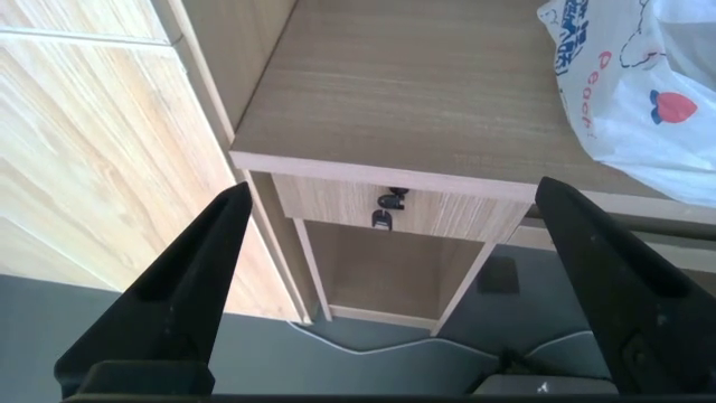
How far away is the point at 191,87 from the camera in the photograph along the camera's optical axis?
1.082ft

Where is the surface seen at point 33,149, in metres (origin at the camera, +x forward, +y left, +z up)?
(0.451, 0.392, 0.070)

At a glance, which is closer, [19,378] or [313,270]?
[313,270]

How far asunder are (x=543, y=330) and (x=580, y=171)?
79.1 centimetres

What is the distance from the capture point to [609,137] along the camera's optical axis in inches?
12.71

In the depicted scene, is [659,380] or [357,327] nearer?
[659,380]

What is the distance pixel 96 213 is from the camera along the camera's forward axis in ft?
1.880

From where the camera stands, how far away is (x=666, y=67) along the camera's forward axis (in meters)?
0.263

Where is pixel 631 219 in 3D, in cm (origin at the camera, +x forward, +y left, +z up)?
(46.4, -33.3, -1.5)

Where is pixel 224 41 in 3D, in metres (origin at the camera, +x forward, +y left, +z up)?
(0.359, 0.129, 0.158)

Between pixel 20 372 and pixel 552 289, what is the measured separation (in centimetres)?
142.8

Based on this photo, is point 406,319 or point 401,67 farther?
point 406,319

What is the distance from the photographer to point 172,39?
29.7cm

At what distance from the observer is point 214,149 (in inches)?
15.66

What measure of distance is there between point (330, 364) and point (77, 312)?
2.374 ft

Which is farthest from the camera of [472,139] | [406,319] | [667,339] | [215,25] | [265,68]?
[406,319]

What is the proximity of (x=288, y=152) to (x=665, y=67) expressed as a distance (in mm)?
312

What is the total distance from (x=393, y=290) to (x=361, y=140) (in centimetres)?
61.8

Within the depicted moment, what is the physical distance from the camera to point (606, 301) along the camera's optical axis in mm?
95

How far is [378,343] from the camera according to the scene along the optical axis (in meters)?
1.000

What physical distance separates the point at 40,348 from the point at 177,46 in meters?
1.101

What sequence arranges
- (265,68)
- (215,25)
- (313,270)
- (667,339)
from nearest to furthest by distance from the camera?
(667,339)
(215,25)
(265,68)
(313,270)

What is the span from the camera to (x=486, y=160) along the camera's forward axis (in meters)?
0.379
